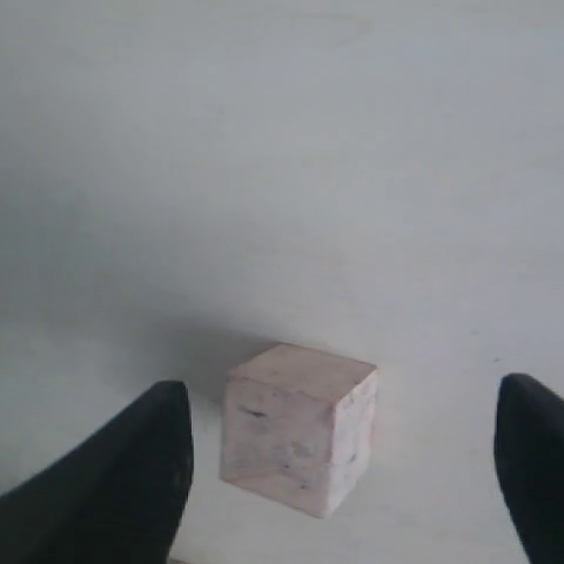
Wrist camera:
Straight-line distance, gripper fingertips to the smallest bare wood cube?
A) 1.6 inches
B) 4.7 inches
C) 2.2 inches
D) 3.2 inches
C
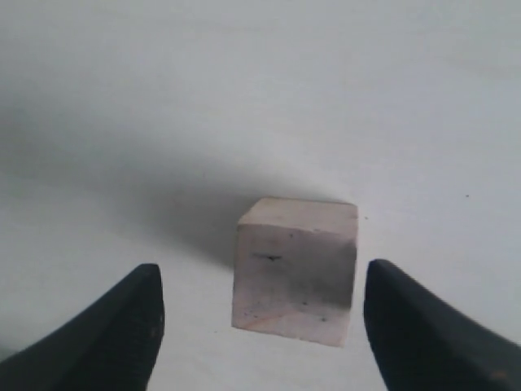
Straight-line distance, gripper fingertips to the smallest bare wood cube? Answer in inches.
0.6 inches
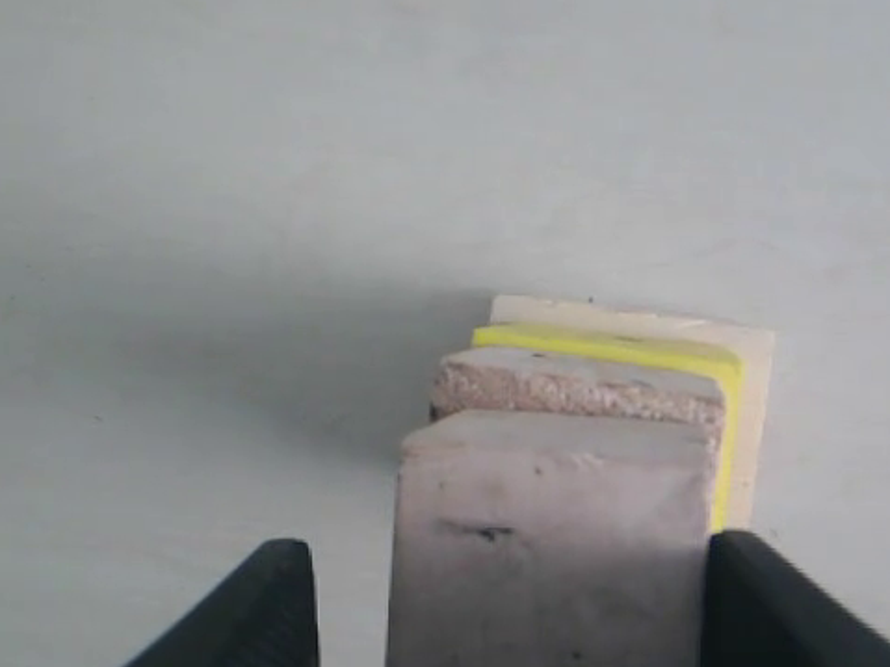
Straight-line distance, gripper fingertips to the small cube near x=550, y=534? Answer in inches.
0.6 inches
